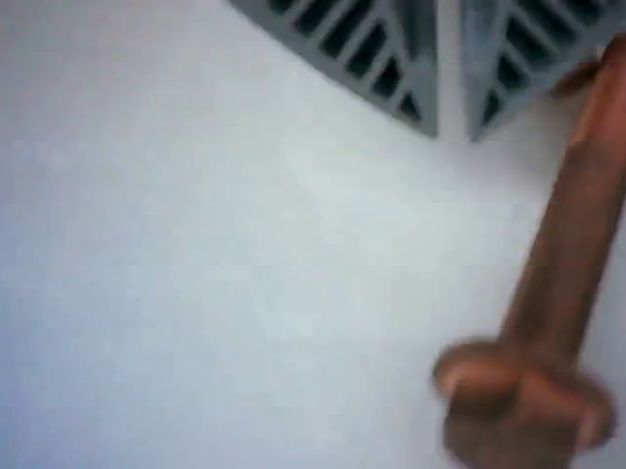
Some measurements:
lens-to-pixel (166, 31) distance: 124 mm
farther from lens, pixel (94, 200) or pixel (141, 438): pixel (141, 438)
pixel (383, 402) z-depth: 179 mm
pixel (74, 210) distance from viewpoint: 148 mm
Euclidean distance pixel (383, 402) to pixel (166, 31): 153 mm
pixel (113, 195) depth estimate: 146 mm
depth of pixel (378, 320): 162 mm
